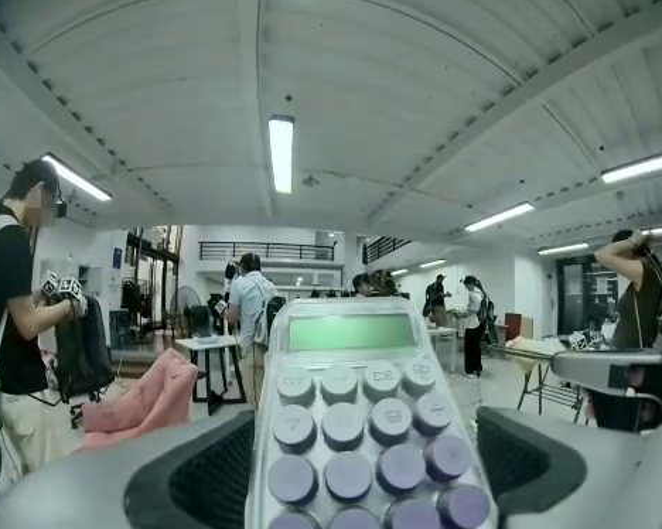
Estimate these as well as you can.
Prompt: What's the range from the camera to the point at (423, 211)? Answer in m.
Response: Maybe 3.69 metres.

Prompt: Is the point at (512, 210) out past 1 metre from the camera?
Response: yes

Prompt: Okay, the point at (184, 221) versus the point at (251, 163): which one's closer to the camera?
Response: The point at (251, 163) is nearer.

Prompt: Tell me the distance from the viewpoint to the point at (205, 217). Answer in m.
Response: The point at (205, 217) sits about 3.91 metres away.

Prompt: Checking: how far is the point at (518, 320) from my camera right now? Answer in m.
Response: About 3.39 metres from the camera.

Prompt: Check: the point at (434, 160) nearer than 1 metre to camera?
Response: no

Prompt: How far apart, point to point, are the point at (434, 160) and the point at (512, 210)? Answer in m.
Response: About 1.29 metres.

